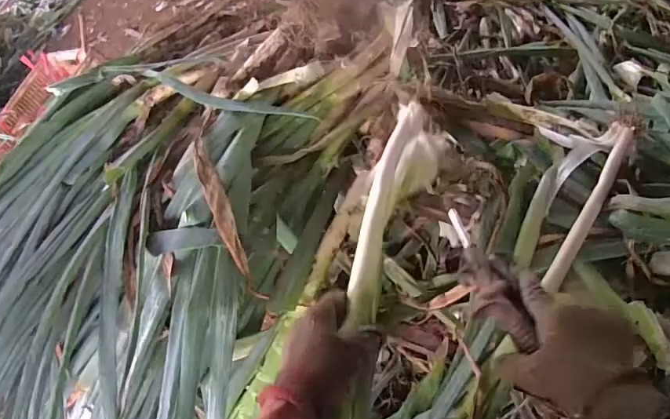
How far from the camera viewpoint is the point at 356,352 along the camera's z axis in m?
0.409

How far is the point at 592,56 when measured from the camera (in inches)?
37.20

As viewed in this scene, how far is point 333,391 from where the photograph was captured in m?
0.387

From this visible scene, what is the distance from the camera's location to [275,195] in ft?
2.226

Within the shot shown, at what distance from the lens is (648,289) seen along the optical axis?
487mm

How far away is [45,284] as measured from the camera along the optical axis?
592 millimetres

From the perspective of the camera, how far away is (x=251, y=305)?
0.616 m

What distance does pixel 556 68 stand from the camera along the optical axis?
1.018 metres

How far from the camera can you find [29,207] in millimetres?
688
